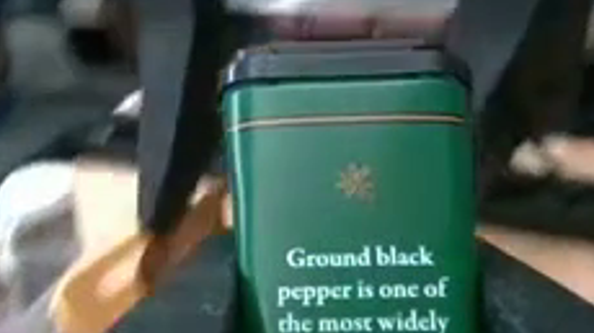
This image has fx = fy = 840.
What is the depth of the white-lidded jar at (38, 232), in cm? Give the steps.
Actual span ≈ 8.4 cm
Edges: (36, 163), (41, 295)
Span in the image = sqrt((41 - 36)^2 + (295 - 163)^2) = 132 px
Depth = focal length * actual span / span in the image = 840 * 8.4 / 132 = 53.5 cm
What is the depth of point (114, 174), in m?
0.785
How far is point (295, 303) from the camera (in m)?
0.086
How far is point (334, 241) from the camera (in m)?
0.087
